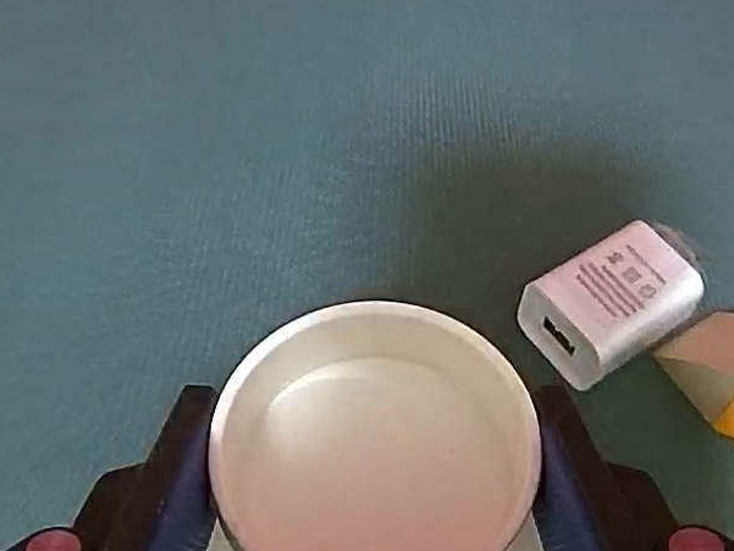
Query: In which direction, left or right, would the white charger travel across the frame if it were brought toward the middle?
Result: left
Query: If only the right half of the picture were kept, would the white charger be cropped out?
Result: no
